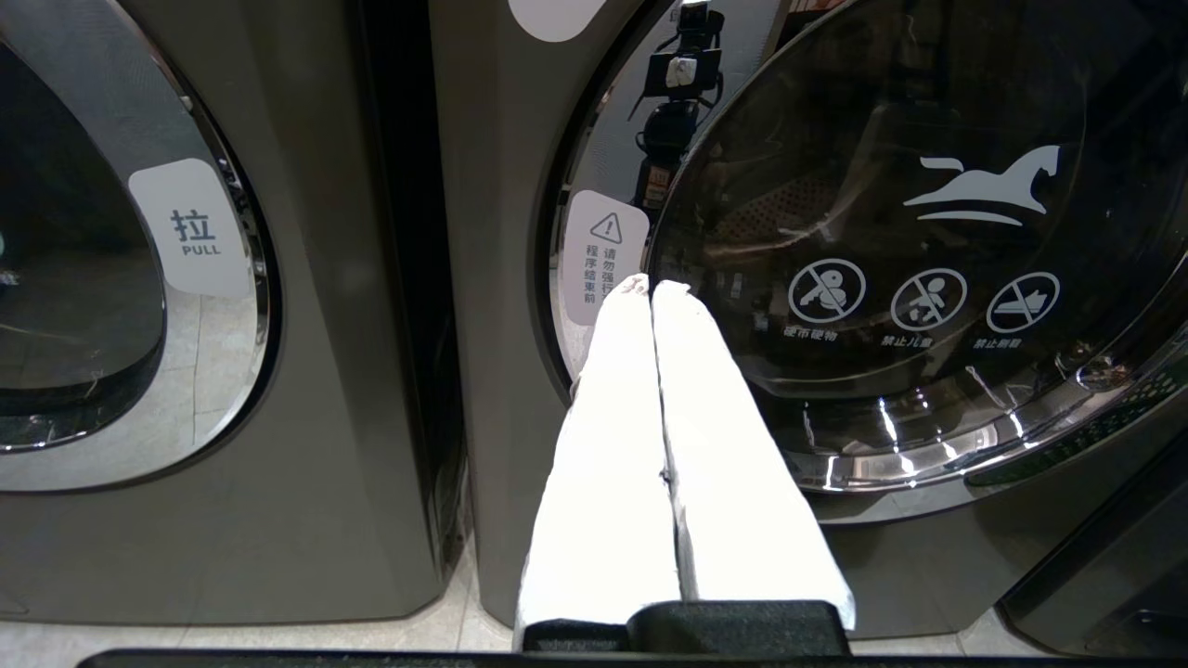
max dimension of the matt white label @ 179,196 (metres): 0.094
